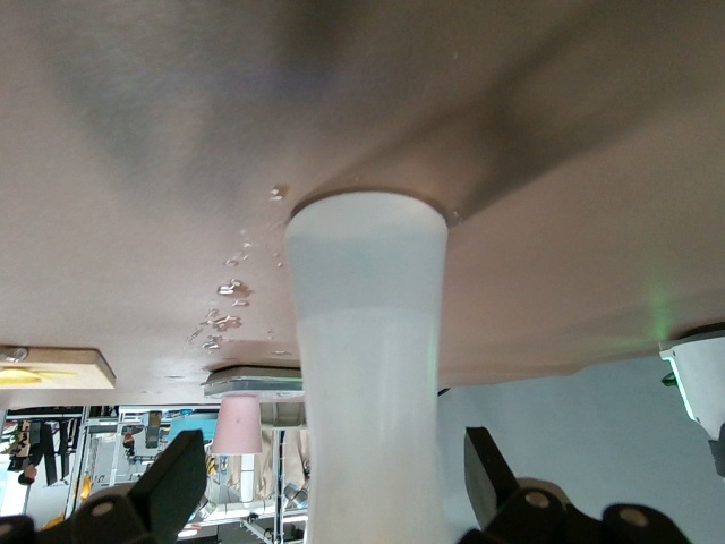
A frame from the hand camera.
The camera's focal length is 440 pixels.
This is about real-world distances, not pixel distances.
What's the length of the vector from pixel (547,177) to pixel (454,68)? Approx. 7.1 centimeters.
What's the length of the vector from pixel (167,465) to pixel (492,59)? Approx. 13.9 centimeters.
What's the length of the vector from pixel (168,323) to pixel (663,408)? Approx. 142.3 centimeters.
How far does pixel (663,408) lie from the point of view of this shot? Approx. 127.4 centimeters.
Is the distance from the camera to pixel (454,68) smaller than the distance from the camera to pixel (670,511)? Yes or no? Yes.
